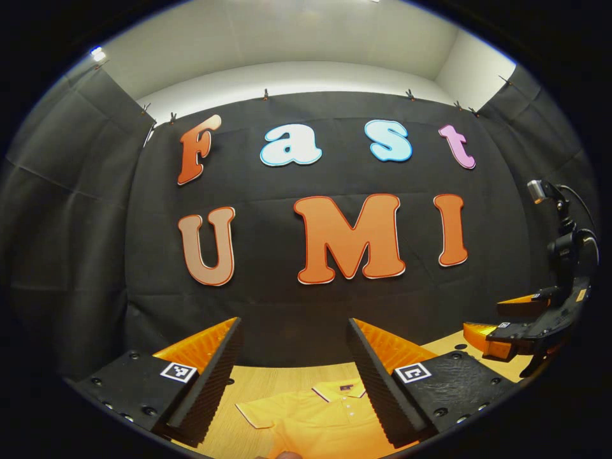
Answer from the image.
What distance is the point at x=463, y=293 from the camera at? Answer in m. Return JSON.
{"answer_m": 0.673}
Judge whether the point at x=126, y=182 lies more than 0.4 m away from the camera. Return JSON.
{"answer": true}
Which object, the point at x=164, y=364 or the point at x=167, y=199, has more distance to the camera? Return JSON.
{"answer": "point at x=167, y=199"}
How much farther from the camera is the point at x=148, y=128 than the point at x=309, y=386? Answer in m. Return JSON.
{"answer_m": 0.391}
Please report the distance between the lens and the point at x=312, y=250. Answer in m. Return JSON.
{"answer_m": 0.695}
